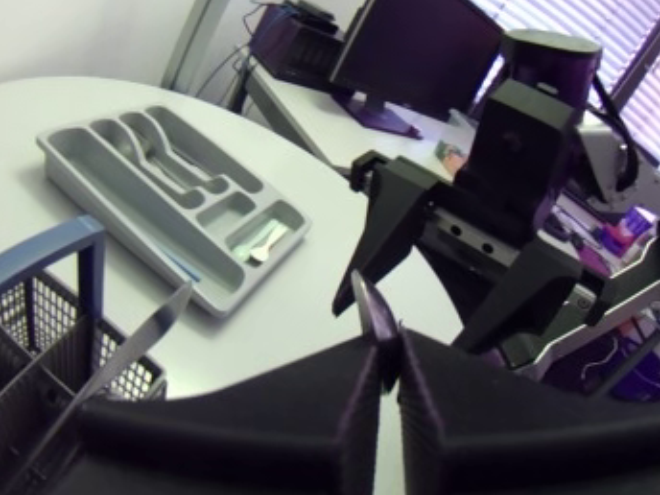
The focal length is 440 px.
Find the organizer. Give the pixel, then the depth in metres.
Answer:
[179,183], 0.658 metres

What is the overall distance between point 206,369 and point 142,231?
8.48 inches

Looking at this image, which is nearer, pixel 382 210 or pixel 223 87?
pixel 382 210

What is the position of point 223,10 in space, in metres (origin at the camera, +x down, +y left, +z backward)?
(-0.512, 0.249, -0.837)

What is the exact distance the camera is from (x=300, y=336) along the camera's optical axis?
541 mm

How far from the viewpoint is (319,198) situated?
850 millimetres

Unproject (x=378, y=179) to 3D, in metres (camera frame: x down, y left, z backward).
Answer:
(-0.038, -0.027, -0.237)

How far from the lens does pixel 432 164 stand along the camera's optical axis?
56.76 inches

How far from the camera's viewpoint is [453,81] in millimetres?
1471

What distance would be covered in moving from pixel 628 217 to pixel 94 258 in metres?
2.282

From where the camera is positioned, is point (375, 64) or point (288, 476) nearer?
point (288, 476)

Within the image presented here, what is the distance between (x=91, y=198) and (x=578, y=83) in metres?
0.508

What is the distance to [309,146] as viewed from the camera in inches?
42.83

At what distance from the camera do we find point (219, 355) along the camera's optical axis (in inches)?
18.07

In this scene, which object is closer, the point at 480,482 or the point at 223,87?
the point at 480,482

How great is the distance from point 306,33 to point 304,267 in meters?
0.919

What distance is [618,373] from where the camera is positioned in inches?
62.80

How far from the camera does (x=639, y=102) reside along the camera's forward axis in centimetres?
201.2
